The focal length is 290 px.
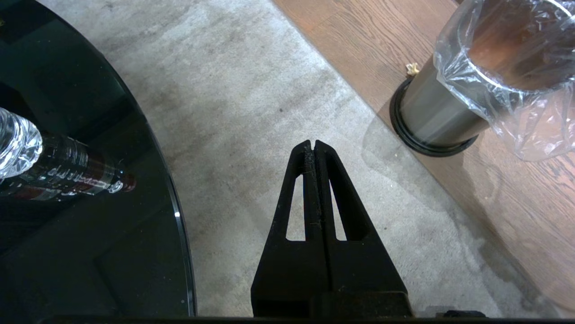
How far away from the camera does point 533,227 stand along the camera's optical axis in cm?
69.8

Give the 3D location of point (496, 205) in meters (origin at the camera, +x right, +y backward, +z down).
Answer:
(0.511, -0.712, 0.089)

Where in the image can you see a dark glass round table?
(90, 203)

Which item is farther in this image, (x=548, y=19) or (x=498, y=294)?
(x=498, y=294)

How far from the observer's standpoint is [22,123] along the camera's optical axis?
0.283m

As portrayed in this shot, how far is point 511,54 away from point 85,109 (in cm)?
73.9

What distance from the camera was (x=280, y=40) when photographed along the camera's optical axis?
2.746 feet

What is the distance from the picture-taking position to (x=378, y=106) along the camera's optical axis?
2.566ft

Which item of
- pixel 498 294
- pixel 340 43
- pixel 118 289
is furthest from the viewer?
pixel 340 43

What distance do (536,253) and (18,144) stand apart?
966mm

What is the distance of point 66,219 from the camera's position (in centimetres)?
28.9

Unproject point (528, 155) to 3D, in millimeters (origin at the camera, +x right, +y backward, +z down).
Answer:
(394, -472, -23)

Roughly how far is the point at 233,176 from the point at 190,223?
0.157 metres

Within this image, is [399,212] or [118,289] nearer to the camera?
[118,289]

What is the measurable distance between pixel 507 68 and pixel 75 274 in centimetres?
78.6

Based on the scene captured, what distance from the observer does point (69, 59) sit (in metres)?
0.334

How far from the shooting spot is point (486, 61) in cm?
64.0

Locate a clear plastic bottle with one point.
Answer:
[17,144]

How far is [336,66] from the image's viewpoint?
814 millimetres
